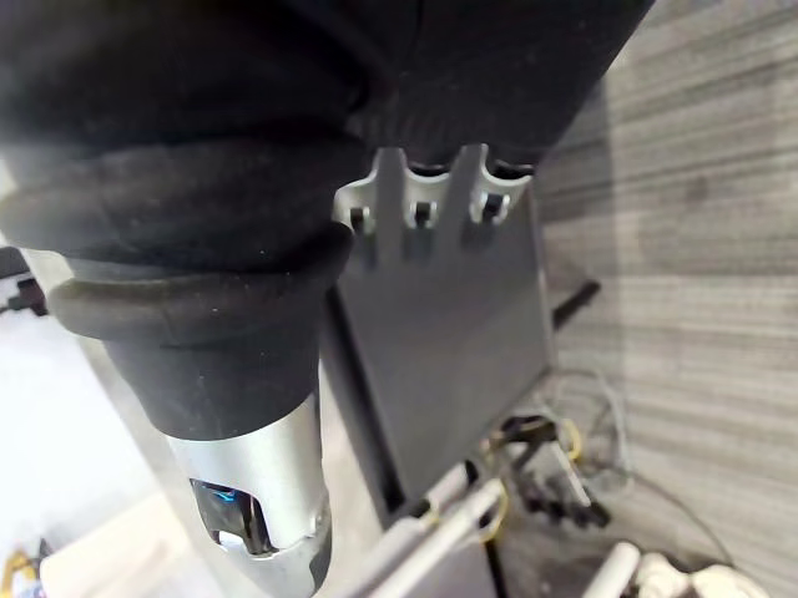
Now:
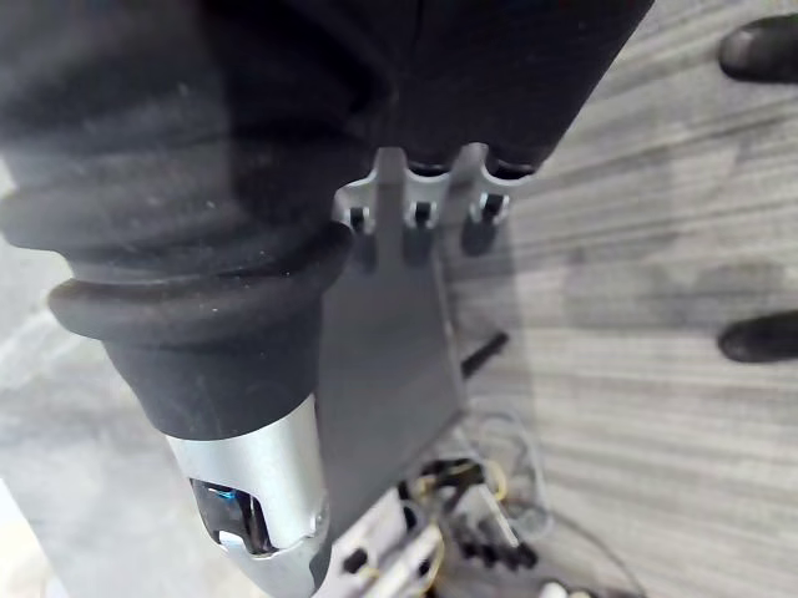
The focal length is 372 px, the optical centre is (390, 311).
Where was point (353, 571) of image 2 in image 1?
[417, 516]
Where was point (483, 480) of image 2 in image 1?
[555, 438]
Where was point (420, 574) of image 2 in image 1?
[481, 525]
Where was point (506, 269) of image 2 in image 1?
[604, 208]
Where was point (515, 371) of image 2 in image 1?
[604, 325]
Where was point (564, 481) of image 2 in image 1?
[650, 443]
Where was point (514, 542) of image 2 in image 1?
[585, 501]
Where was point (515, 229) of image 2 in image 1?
[619, 160]
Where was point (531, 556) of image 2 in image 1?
[604, 515]
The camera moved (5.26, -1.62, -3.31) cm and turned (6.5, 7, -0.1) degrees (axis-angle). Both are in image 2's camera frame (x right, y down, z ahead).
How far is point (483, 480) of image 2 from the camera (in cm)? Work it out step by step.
Same point in image 1: (555, 438)
Lens distortion: small
With the camera's turn undone = (555, 438) rotated by (-6.5, -7, 0.1) degrees = (509, 480)
Parallax in x = 509 - 483 = 26 px
Pixels from centre = 509 - 390 = 119 px
Depth = (focal length * move right - pixels from centre * move ahead) / parallax = (372 * 5.26 - 119 * (-3.31)) / 26 = (1956.72 - (-393.89)) / 26 = 2350.61 / 26 = 90.4 cm
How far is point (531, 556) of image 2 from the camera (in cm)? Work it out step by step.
Same point in image 1: (604, 515)
Lens distortion: small
With the camera's turn undone = (604, 515) rotated by (-6.5, -7, 0.1) degrees = (559, 559)
Parallax in x = 559 - 531 = 28 px
Pixels from centre = 559 - 390 = 169 px
Depth = (focal length * move right - pixels from centre * move ahead) / parallax = (372 * 5.26 - 169 * (-3.31)) / 28 = (1956.72 - (-559.39)) / 28 = 2516.11 / 28 = 89.9 cm
